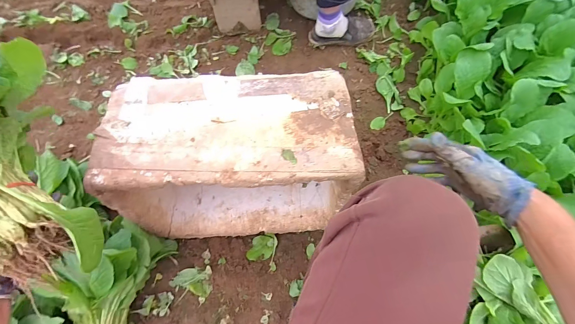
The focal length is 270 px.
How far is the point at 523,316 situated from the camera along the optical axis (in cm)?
52.6

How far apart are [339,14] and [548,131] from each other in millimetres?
646

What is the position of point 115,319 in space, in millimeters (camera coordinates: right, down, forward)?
(-346, 318, 546)

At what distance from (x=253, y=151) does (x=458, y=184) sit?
31.8 cm

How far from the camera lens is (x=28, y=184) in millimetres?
311

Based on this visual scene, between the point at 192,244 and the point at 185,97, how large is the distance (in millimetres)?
374

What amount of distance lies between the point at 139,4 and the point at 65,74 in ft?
1.25

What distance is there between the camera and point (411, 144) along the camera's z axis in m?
0.46

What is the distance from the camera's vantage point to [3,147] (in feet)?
1.00

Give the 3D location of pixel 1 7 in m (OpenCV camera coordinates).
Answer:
(-1.075, -0.581, 1.016)

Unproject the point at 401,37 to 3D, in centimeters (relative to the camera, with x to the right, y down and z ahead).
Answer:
(40.9, -44.4, 96.9)

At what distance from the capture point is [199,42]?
0.99 m

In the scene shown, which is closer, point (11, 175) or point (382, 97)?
point (11, 175)

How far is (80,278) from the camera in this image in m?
0.47

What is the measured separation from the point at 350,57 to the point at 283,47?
0.24m

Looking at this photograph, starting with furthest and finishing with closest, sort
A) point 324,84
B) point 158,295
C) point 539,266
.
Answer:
point 158,295 → point 324,84 → point 539,266

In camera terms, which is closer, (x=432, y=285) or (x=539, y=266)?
(x=432, y=285)

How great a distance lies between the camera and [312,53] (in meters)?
0.95

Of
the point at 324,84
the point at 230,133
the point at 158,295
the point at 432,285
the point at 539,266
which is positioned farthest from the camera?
the point at 158,295

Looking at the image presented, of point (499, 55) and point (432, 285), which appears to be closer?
point (432, 285)

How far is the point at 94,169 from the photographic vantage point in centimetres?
41.5

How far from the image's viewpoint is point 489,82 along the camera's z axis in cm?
71.4

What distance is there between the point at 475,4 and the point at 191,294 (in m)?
1.09
